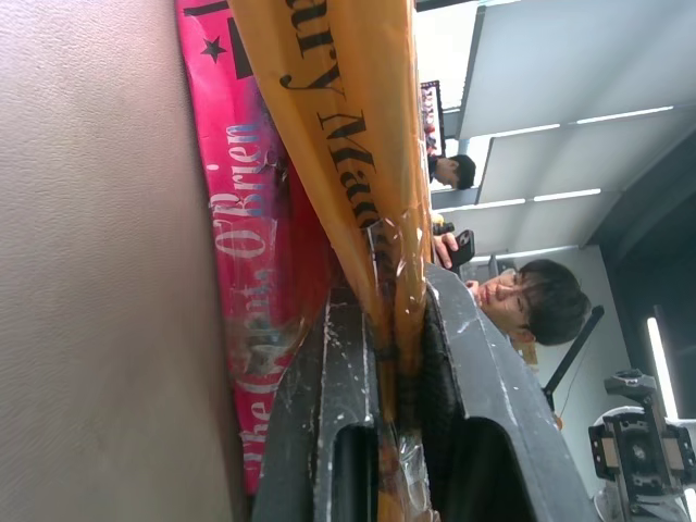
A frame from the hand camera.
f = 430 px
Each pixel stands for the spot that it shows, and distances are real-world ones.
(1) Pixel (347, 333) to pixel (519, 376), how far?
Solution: ~2.7 cm.
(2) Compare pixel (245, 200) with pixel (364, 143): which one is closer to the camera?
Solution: Pixel (364, 143).
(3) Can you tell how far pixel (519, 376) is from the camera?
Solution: ~6.3 cm.
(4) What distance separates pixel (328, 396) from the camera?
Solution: ~6.1 cm.
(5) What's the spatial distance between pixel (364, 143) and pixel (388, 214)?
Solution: ~1.2 cm.
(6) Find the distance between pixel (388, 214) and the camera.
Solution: ~6.8 cm.
